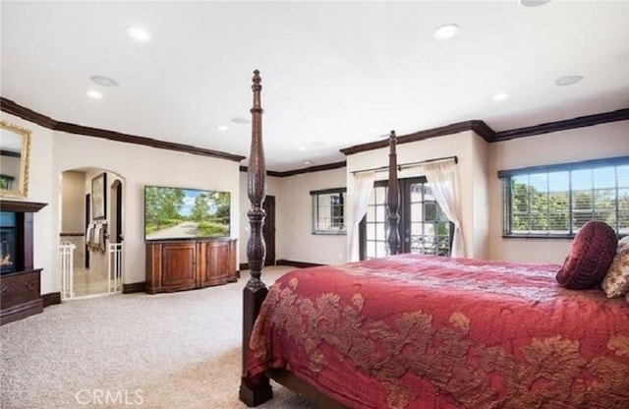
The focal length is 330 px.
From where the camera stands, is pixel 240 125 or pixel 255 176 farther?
pixel 240 125

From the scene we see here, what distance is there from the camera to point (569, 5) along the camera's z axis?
223 centimetres

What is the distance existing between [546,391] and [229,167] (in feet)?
21.8

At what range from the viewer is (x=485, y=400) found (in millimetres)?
1329

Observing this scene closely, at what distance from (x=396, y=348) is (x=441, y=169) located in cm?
409

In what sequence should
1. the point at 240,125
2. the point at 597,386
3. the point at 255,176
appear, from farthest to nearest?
the point at 240,125
the point at 255,176
the point at 597,386

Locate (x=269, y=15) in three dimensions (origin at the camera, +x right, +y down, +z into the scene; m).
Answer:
(-0.31, -1.32, 2.31)

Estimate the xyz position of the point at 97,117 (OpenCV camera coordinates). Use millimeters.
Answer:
(-3017, -1211, 4617)

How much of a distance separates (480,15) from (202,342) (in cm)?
365

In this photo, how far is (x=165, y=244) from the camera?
560cm

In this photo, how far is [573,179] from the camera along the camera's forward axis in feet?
15.5

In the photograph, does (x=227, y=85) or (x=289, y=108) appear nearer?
(x=227, y=85)

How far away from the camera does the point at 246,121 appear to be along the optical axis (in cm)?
476

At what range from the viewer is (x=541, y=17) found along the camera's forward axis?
92.9 inches

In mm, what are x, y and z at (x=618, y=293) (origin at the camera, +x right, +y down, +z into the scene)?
(1331, 389, 1451)

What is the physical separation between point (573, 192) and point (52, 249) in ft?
24.7

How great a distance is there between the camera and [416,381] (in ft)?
4.98

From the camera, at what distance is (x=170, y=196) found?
5996 mm

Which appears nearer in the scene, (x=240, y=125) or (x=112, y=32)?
(x=112, y=32)

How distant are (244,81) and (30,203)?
3.35m

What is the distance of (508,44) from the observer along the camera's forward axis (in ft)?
8.93

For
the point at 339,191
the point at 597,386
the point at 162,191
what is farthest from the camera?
the point at 339,191

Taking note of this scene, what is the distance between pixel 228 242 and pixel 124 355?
3555mm
